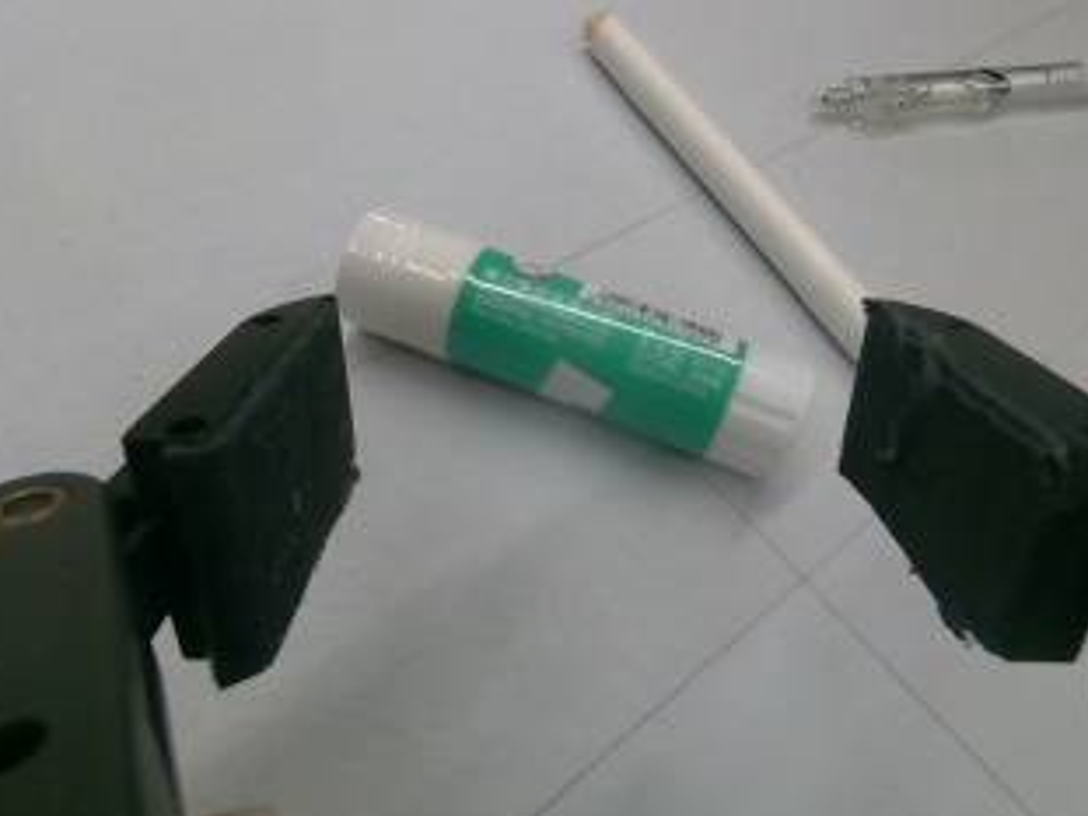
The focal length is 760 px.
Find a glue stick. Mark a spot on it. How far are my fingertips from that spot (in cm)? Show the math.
Where the fingertips would meet: at (582, 387), depth ≈ 10.8 cm
Glue stick: at (571, 344), depth ≈ 14.7 cm
Forward = object depth - fingertip depth = 14.7 - 10.8 = 3.9 cm
Right of the fingertips ≈ 0.0 cm
Down from the fingertips ≈ -1.0 cm
Straight-line distance = √(forward² + right² + down²) = √(3.9² + 0.0² + (-1.0)²) = 4.0 cm
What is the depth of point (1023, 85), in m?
0.247
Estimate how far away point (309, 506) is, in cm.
9.6
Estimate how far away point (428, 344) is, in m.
0.157
